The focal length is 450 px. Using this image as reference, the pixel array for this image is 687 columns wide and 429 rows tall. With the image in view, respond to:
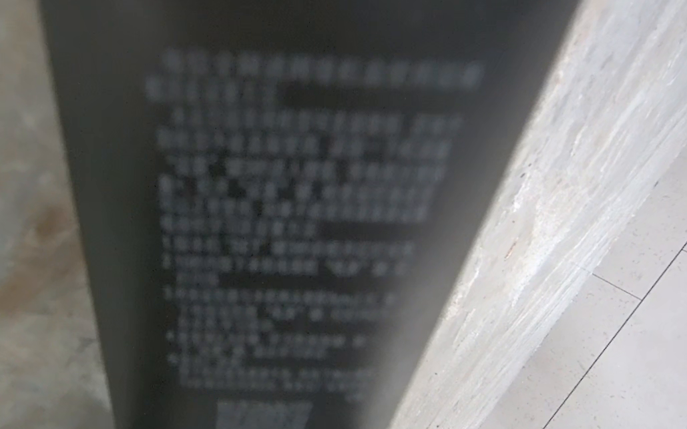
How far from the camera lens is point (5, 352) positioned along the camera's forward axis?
2.05 inches

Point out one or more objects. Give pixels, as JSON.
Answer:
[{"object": "black remote", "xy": [304, 143]}]

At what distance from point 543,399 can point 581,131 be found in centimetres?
46.8

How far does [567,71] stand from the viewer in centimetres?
17.0

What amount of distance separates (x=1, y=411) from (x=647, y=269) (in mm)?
637

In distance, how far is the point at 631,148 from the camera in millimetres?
330

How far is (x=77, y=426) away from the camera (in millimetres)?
70

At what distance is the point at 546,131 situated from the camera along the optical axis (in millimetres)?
187

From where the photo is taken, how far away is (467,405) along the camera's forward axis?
1.320 ft

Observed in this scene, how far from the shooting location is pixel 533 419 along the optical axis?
0.608m

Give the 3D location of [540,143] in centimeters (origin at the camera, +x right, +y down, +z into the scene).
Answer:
(6.8, -2.4, 19.0)

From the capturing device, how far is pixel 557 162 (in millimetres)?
220

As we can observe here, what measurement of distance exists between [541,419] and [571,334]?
0.101m

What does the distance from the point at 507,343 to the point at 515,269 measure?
140 millimetres

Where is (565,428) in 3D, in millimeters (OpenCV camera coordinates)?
(242, 231, 593)
